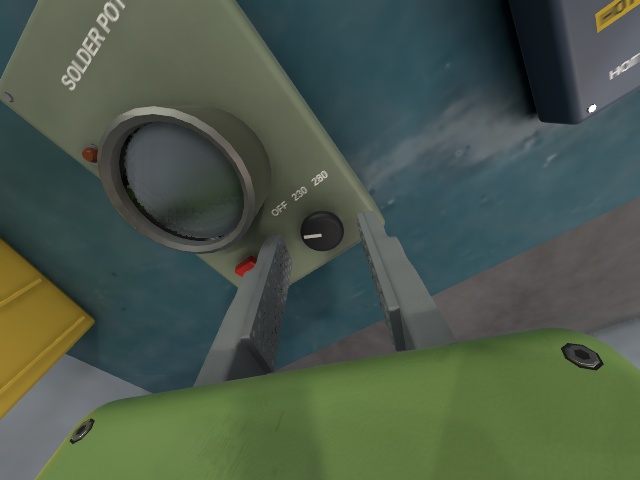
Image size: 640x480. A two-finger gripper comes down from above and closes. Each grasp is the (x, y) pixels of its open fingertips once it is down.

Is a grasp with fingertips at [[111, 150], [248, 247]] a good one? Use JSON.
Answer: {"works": true}

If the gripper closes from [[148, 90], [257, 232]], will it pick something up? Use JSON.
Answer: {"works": true}

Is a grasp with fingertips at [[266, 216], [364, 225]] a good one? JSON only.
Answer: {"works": false, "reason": "blocked"}

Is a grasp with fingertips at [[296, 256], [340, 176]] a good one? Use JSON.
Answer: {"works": true}

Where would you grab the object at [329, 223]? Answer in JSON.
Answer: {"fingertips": [[286, 223], [357, 222]]}

